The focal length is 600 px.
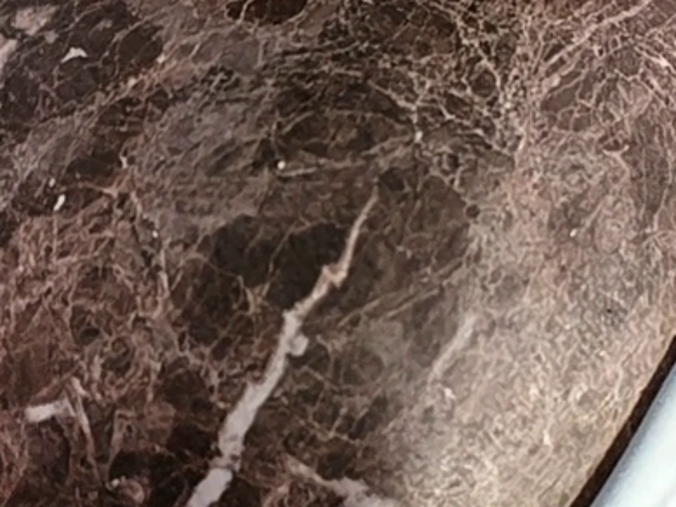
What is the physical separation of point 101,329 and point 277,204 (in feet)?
0.15

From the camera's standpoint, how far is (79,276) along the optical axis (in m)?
0.12

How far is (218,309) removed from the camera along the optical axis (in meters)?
0.12

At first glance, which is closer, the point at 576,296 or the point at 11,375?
the point at 11,375

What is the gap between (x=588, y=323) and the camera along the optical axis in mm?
140

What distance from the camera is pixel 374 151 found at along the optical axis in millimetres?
135

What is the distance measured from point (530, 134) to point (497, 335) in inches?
2.00

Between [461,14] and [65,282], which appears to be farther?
[461,14]

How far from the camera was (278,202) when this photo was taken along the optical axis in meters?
0.13

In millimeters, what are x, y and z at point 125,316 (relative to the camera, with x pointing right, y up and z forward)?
(-45, -14, 122)

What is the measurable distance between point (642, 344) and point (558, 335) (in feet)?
0.09

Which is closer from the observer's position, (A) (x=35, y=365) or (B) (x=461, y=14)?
(A) (x=35, y=365)

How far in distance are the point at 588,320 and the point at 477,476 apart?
4.7cm

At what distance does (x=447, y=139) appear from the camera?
0.453 feet

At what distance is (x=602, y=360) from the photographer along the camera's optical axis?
0.14 meters

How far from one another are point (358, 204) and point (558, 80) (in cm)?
6.5

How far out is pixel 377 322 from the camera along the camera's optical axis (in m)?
0.13

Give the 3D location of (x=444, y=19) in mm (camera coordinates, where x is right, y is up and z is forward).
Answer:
(27, 59, 142)

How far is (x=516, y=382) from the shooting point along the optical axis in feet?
0.44

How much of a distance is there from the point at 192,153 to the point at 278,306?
0.04 metres

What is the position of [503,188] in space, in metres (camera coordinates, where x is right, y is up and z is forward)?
(0.040, 0.016, 0.139)
